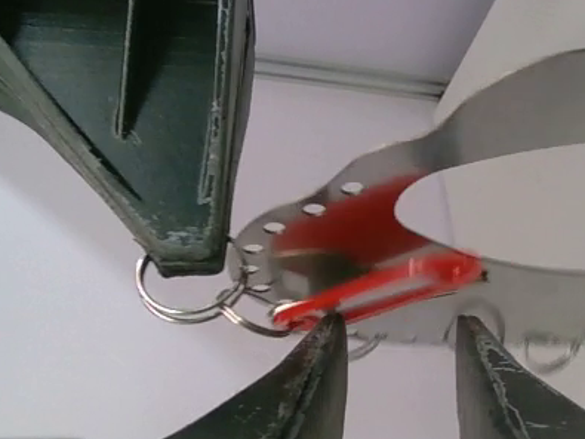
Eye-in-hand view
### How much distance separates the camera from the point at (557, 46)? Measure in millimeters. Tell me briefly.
The range from the camera to the point at (557, 46) is 703 millimeters.

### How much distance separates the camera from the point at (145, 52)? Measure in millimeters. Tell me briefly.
The range from the camera to the point at (145, 52) is 163 millimeters.

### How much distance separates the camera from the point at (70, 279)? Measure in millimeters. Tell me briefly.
The range from the camera to the point at (70, 279) is 858 millimeters.

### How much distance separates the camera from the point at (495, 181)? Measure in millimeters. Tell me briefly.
The range from the camera to the point at (495, 181) is 844 millimeters.

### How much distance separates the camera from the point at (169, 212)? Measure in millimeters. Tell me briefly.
The range from the camera to the point at (169, 212) is 144 millimeters.

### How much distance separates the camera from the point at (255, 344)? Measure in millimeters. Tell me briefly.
The range from the camera to the point at (255, 344) is 851 millimeters.

